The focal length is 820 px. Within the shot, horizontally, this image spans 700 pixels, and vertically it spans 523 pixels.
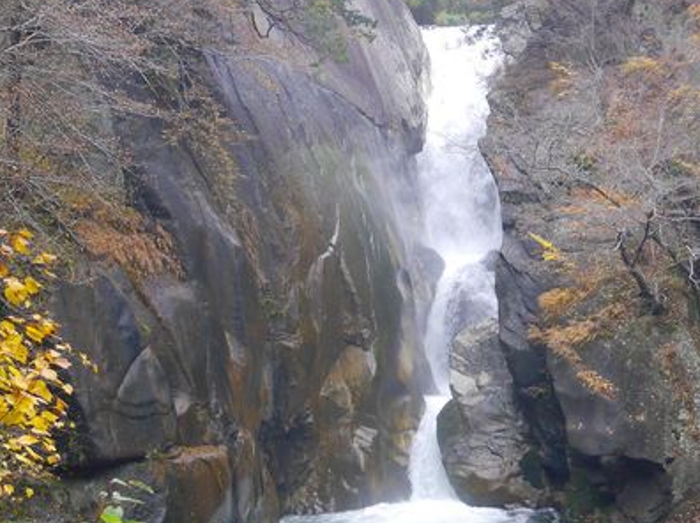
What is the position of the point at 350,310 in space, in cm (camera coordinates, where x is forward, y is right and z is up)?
(1709, 7, -100)

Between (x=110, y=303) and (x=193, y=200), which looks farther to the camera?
(x=193, y=200)

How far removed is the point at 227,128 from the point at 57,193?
13.8ft

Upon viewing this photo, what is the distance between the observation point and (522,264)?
16.7m

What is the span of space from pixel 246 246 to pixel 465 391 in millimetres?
5962

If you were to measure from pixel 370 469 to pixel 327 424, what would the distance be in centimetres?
136

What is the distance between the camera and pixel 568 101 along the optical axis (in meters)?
18.0

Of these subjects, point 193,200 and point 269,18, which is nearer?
point 193,200

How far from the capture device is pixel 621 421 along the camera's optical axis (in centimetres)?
1381

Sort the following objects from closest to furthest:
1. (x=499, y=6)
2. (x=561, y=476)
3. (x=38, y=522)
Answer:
(x=38, y=522)
(x=561, y=476)
(x=499, y=6)

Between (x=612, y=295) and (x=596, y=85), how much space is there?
5385mm

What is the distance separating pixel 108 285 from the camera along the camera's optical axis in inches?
444

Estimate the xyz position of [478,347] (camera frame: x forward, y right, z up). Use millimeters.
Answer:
(18093, 2883, -1915)

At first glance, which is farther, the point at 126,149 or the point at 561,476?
the point at 561,476

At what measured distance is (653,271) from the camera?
14.7 m

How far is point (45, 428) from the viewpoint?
4211 millimetres

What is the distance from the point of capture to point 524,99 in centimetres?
2034

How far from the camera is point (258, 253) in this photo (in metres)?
14.6

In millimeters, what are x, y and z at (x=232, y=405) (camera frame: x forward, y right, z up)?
(13387, -1797, -2271)

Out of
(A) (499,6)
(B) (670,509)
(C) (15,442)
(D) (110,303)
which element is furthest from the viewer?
(A) (499,6)

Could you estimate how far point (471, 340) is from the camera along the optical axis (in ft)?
60.1

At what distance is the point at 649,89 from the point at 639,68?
62 centimetres

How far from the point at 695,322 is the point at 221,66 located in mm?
9808
